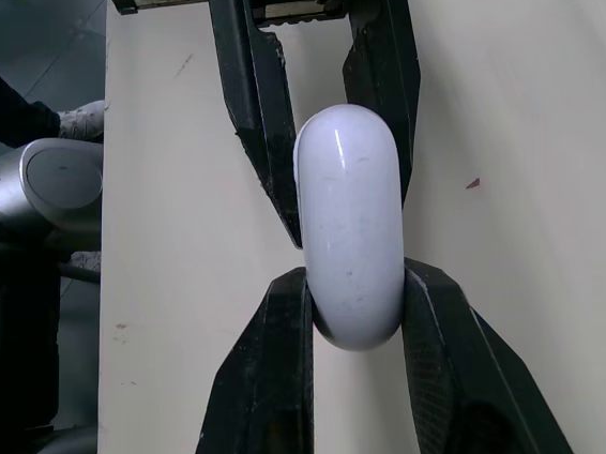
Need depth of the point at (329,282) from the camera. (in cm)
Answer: 8 centimeters
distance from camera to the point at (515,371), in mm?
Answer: 62 millimeters
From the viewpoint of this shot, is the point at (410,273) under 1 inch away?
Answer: no
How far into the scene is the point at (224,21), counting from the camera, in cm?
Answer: 10 centimeters
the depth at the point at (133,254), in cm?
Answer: 19 centimeters
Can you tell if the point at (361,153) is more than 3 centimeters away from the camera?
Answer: yes
